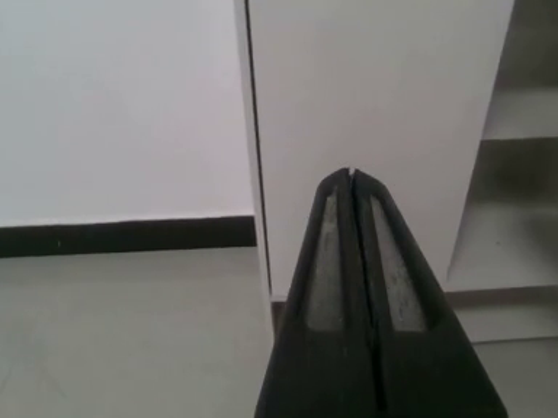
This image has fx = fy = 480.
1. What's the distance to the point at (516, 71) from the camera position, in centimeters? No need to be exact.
61 centimeters.
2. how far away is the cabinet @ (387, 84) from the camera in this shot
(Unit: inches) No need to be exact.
16 inches.
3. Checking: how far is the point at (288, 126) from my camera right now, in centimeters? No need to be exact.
42 centimeters.
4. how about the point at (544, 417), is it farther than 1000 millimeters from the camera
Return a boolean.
False
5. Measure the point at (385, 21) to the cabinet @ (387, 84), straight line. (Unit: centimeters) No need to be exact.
5 centimeters.
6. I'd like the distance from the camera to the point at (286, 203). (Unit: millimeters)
470 millimeters.
